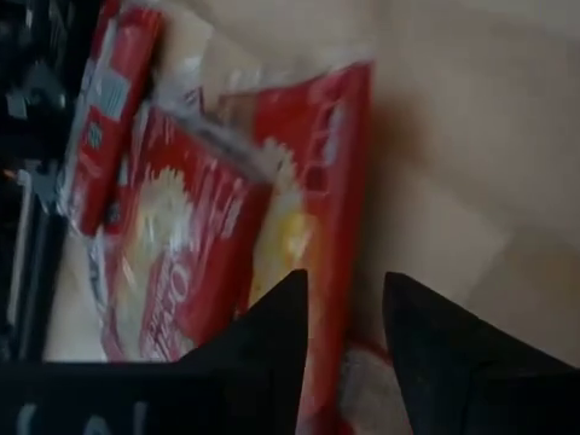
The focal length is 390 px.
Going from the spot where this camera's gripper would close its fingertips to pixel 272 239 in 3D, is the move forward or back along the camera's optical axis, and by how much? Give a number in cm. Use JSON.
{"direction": "forward", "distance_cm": 3.6}

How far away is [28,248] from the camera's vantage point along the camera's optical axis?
0.41 meters

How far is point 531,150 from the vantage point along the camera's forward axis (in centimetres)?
9.2

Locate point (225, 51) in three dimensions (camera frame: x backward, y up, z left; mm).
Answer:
(-184, 77, 30)

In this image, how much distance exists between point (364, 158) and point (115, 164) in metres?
0.20

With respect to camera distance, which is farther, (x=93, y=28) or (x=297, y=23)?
(x=93, y=28)

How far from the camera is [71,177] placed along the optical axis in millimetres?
294

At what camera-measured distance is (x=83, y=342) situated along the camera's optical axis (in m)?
0.34

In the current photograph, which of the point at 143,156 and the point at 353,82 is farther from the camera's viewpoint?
the point at 143,156

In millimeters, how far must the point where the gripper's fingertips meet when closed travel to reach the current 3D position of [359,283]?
23

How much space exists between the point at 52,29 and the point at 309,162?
302 mm

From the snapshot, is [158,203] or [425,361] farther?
[158,203]

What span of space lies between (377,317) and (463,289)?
0.101ft

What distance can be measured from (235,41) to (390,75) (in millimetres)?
88

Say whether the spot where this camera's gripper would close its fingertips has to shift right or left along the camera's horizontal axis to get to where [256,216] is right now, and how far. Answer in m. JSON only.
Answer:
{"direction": "left", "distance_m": 0.030}

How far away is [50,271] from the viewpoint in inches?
15.94

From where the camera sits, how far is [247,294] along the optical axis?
15.8 centimetres

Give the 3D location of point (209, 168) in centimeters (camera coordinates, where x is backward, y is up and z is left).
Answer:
(-16.9, 2.1, 3.4)

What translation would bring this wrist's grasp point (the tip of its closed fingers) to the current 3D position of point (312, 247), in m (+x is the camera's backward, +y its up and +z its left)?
(-0.019, 0.010, 0.010)

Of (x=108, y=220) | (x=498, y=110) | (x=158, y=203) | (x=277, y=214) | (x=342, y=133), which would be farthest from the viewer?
(x=108, y=220)

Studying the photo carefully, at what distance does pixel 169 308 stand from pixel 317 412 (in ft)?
0.30

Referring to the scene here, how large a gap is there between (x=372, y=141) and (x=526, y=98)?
46 mm

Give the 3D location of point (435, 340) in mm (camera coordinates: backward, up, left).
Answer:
(-70, -23, -27)

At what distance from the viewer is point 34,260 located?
408 millimetres

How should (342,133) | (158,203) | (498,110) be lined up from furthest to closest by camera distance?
(158,203)
(342,133)
(498,110)

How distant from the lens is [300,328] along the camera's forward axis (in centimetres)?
8.2

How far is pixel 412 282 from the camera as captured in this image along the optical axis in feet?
0.31
